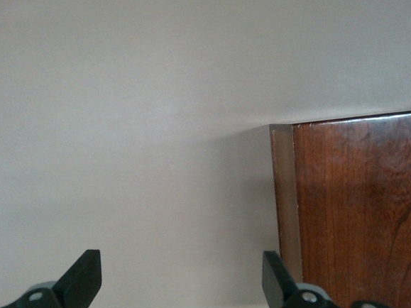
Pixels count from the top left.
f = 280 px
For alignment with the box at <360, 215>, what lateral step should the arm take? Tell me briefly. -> 9.1 inches to the right, more or less.
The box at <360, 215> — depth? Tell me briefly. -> Maybe 14.7 inches.
